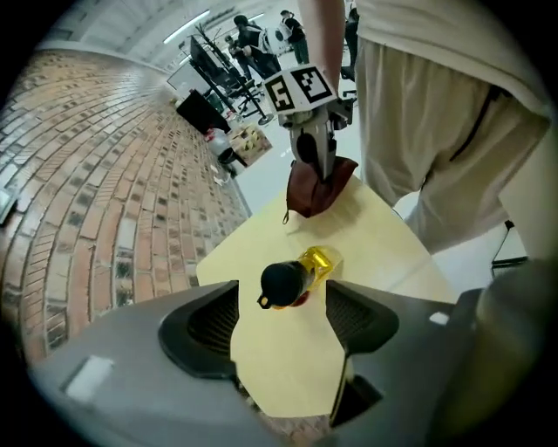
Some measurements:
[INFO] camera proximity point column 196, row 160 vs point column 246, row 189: Point column 196, row 160.
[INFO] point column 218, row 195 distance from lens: 101.9 cm.
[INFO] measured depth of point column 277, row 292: 9.9 cm.
